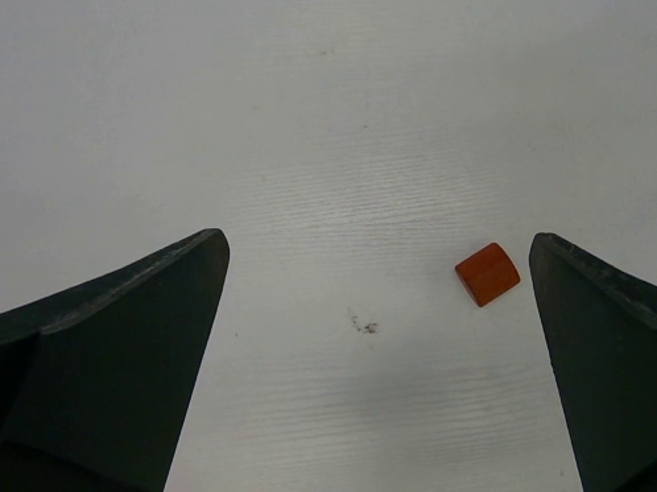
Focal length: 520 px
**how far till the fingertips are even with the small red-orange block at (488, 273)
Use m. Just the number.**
0.071

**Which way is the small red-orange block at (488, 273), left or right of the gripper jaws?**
right

